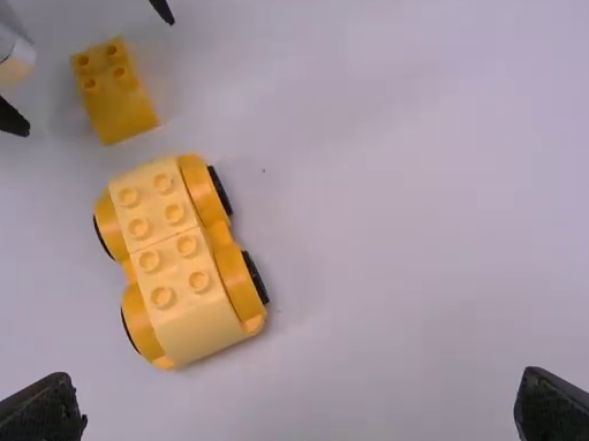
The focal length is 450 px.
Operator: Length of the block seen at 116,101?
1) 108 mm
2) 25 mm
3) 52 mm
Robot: 3
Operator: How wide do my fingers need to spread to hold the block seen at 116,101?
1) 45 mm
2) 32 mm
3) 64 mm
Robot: 2
